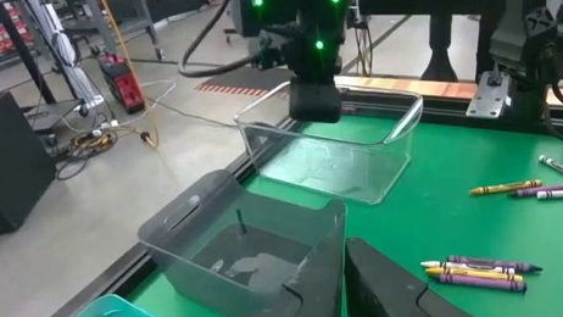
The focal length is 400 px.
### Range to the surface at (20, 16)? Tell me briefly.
About 11.0 ft.

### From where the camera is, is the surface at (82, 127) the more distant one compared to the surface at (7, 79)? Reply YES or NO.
NO.

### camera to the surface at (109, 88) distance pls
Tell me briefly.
About 11.7 ft.

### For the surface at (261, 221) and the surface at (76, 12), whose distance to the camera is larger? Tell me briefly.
The surface at (76, 12) sits farther back.

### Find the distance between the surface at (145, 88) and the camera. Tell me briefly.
Close to 12.5 ft.

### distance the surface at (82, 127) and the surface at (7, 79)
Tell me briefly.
approx 4.9 ft

